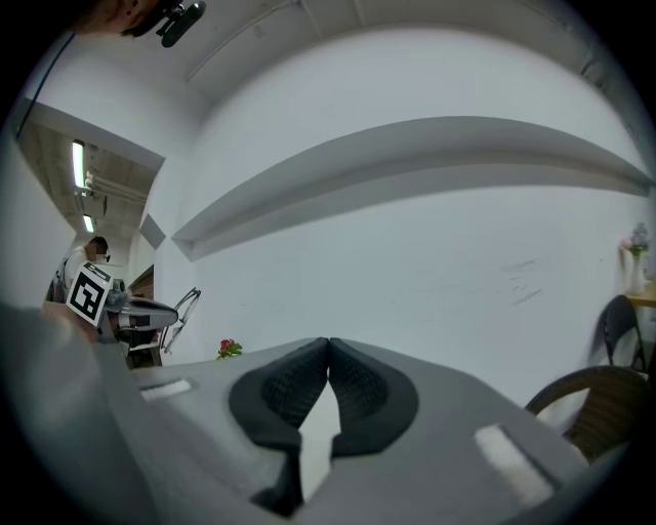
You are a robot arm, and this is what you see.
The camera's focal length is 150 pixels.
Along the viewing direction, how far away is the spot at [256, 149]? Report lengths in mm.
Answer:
Roughly 489 millimeters.
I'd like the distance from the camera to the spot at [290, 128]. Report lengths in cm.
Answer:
Estimated at 43.9 centimeters.
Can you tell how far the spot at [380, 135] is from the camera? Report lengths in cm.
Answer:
Around 36.3 centimeters.
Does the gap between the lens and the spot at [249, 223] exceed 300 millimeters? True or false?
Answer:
True
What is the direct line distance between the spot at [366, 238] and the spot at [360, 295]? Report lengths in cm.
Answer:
About 18.3 centimeters apart.
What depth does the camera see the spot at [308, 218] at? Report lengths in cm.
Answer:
57.0 centimeters or so.
